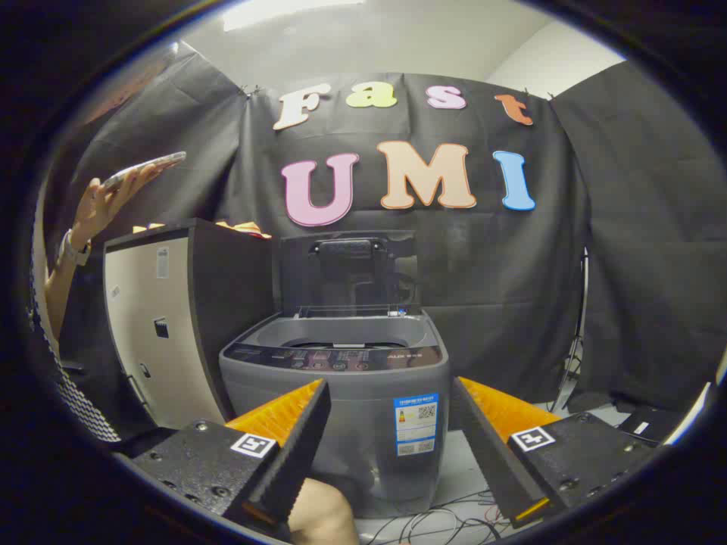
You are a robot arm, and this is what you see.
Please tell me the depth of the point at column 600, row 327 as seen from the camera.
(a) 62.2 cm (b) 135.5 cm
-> a
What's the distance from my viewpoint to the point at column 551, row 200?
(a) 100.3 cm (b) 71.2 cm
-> b
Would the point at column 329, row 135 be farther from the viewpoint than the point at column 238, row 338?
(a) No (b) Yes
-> b
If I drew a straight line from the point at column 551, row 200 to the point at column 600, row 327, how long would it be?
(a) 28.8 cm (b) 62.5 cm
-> b
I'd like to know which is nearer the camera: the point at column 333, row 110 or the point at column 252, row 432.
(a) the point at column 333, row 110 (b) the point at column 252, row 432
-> b
